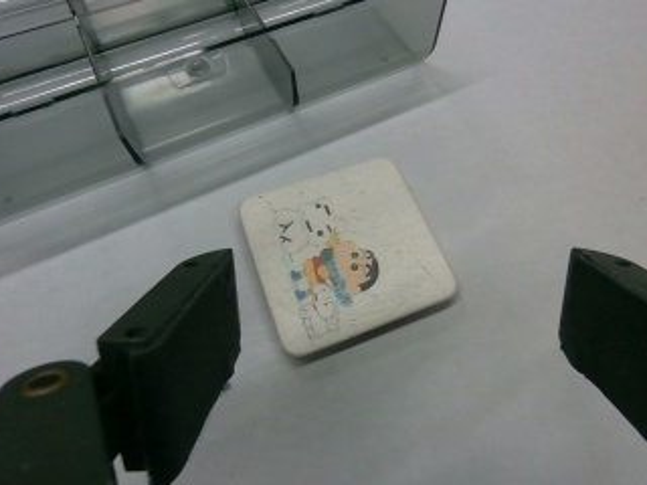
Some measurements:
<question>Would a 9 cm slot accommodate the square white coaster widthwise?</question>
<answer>Yes.</answer>
